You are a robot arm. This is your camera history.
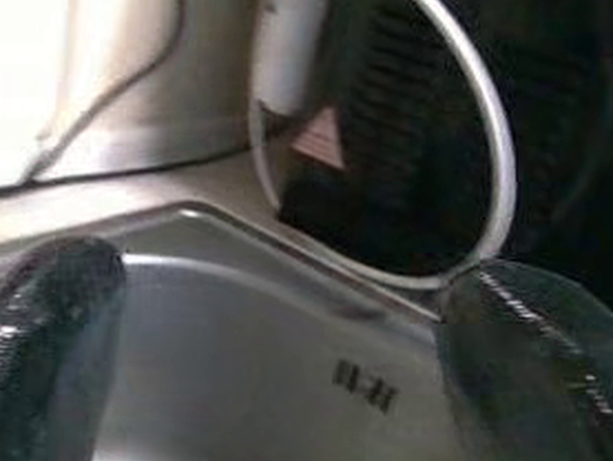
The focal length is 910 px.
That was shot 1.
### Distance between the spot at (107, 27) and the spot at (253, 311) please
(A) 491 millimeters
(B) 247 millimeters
(B) 247 millimeters

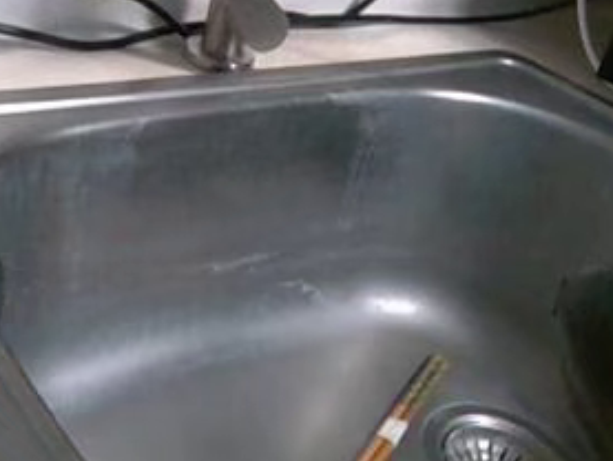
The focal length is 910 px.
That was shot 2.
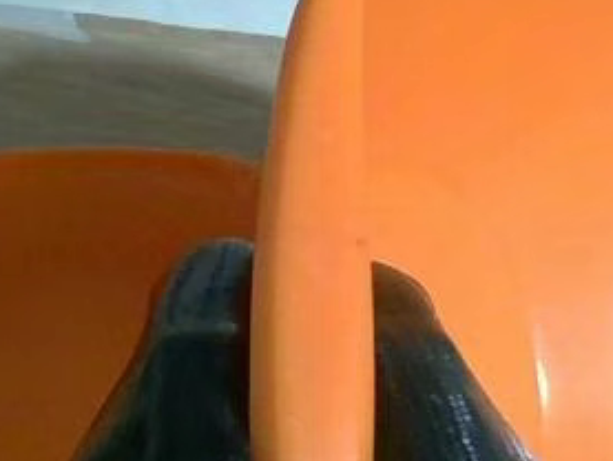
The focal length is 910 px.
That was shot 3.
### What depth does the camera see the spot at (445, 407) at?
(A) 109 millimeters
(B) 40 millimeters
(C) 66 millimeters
(C) 66 millimeters

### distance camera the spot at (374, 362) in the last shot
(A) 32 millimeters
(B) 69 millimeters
(B) 69 millimeters

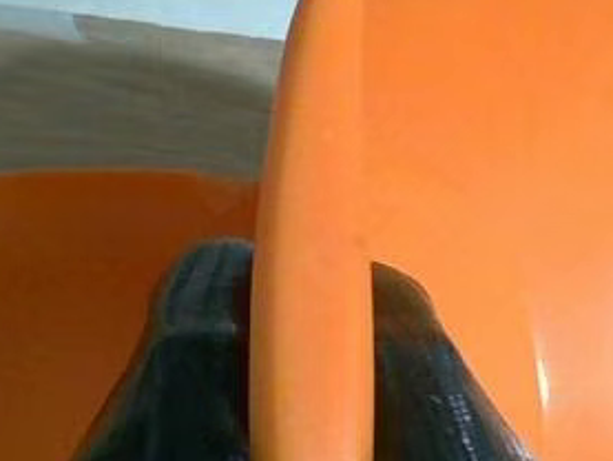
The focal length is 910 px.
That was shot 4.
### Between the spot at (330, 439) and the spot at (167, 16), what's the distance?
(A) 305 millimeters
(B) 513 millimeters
(A) 305 millimeters

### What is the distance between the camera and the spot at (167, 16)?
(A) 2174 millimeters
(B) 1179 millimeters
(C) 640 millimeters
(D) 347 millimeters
(D) 347 millimeters

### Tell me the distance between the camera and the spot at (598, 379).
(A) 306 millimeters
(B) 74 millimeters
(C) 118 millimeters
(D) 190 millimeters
(D) 190 millimeters

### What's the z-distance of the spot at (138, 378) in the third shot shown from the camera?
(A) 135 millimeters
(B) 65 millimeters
(B) 65 millimeters

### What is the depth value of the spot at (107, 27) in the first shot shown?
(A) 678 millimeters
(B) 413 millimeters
(A) 678 millimeters

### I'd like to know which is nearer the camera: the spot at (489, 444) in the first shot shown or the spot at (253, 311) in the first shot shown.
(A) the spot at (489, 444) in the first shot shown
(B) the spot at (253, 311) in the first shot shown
(A) the spot at (489, 444) in the first shot shown

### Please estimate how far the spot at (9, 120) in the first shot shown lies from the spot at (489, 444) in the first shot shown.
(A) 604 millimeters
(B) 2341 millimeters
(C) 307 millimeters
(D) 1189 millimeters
(A) 604 millimeters

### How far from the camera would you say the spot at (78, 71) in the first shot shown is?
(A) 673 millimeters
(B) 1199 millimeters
(A) 673 millimeters

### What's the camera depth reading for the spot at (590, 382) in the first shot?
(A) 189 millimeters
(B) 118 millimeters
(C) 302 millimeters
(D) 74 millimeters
(D) 74 millimeters

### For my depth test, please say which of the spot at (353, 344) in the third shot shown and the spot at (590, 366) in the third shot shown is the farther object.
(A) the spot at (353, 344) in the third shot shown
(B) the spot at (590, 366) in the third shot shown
(B) the spot at (590, 366) in the third shot shown

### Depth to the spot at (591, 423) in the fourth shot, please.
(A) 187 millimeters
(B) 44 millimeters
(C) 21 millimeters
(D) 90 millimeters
(A) 187 millimeters

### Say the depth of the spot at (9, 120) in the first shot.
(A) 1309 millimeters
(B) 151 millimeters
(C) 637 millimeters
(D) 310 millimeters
(C) 637 millimeters

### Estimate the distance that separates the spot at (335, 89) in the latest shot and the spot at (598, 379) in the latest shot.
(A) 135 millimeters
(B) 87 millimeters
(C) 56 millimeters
(A) 135 millimeters

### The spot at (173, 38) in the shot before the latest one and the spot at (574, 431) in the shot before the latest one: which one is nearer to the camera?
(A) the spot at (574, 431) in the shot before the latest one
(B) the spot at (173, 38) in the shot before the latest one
(A) the spot at (574, 431) in the shot before the latest one

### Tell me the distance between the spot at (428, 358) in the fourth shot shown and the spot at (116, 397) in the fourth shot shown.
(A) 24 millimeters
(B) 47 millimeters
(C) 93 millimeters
(A) 24 millimeters

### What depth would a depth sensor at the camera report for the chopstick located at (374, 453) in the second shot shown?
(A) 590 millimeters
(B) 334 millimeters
(A) 590 millimeters

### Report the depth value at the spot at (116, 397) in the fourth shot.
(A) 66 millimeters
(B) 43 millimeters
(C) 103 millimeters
(A) 66 millimeters

